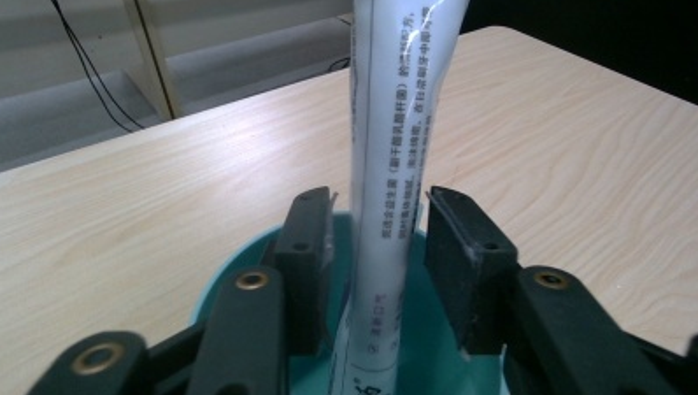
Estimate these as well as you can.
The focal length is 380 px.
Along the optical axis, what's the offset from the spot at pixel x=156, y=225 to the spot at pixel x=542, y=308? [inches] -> -7.6
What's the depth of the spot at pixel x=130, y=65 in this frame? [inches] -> 48.8
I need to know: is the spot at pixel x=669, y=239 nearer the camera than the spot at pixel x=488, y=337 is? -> No.
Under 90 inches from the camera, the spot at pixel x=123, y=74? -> Yes.
